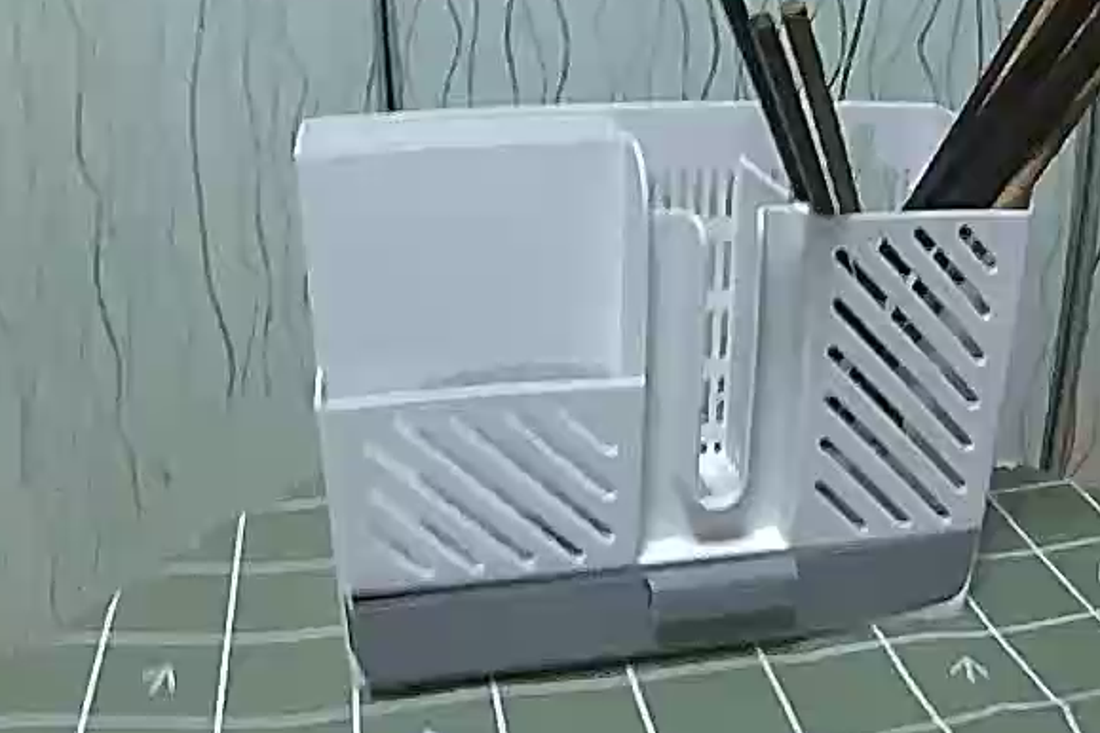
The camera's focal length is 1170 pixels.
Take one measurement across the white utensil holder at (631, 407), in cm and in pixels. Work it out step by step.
Real span ≈ 19.3 cm
Edge pixels: (655, 106), (698, 643)
Span in the image = √((698 - 655)² + (643 - 106)²) = 539 px
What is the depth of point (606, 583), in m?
0.39
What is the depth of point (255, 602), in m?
0.46
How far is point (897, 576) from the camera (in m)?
0.42
